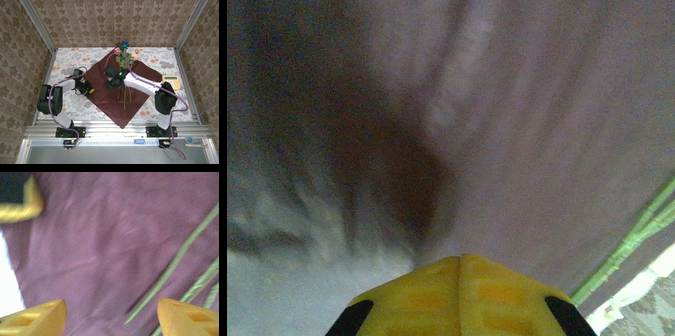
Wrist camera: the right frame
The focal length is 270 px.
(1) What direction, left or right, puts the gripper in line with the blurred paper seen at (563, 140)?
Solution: right
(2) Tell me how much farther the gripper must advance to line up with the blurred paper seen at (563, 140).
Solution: 3.7 centimeters
